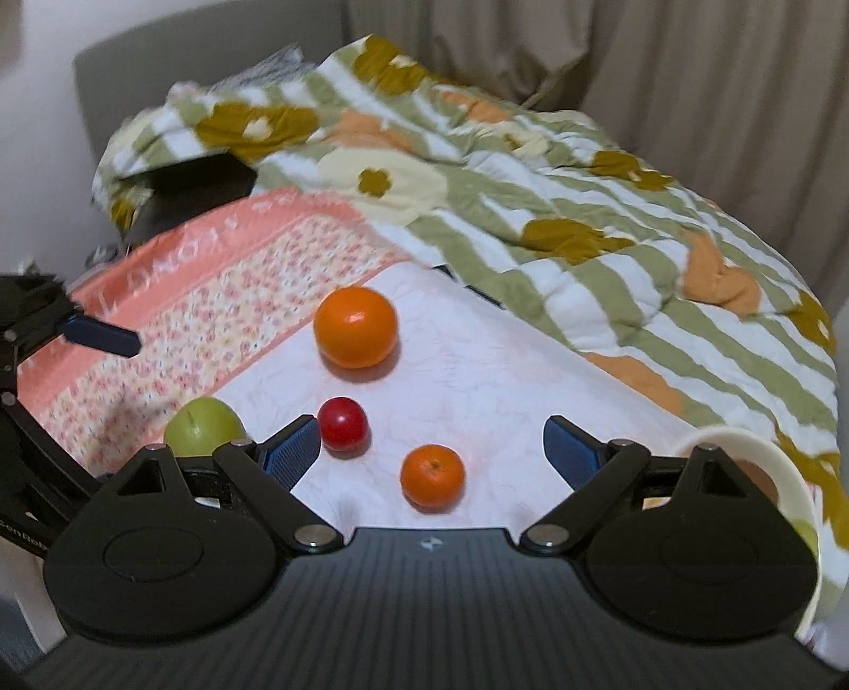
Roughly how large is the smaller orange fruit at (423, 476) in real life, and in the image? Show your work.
Physical size ~ 3.5 cm
Edges: (400, 476), (465, 476)
Size in the image = 465 - 400 = 65 px
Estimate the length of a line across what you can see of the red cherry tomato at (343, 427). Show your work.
Physical size ~ 3.2 cm
Edges: (337, 397), (349, 451)
Size in the image = sqrt((349 - 337)**2 + (451 - 397)**2) = 55 px
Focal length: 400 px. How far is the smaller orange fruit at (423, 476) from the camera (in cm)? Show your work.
Depth = focal length * physical size / size in the image = 400 * 3.5 / 65 = 21.5 cm
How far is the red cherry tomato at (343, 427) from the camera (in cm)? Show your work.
Depth = focal length * physical size / size in the image = 400 * 3.2 / 55 = 23.3 cm
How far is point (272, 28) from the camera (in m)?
1.053
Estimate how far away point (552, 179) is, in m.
0.833
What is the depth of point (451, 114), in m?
0.906
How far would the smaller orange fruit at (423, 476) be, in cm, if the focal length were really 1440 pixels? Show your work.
Depth = focal length * physical size / size in the image = 1440 * 3.5 / 65 = 77.5 cm
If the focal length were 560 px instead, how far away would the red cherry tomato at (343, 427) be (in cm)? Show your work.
Depth = focal length * physical size / size in the image = 560 * 3.2 / 55 = 32.6 cm
